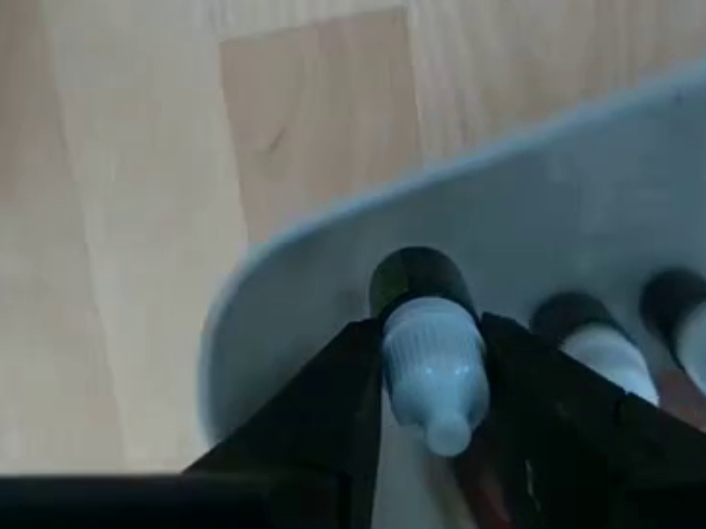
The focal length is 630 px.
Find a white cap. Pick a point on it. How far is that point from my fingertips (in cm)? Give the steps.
Where the fingertips would meet: pixel (424, 335), depth ≈ 11.0 cm
White cap: pixel (431, 337), depth ≈ 9.1 cm
Ahead = object depth - fingertip depth = 9.1 - 11.0 = -1.9 cm
Right of the fingertips ≈ -0.1 cm
Down from the fingertips ≈ -0.3 cm
Distance = sqrt(ahead^2 + right^2 + down^2) = sqrt((-1.9)^2 + (-0.1)^2 + (-0.3)^2) = 1.9 cm
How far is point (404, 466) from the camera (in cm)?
14.0
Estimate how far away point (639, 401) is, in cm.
7.3
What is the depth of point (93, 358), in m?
0.166
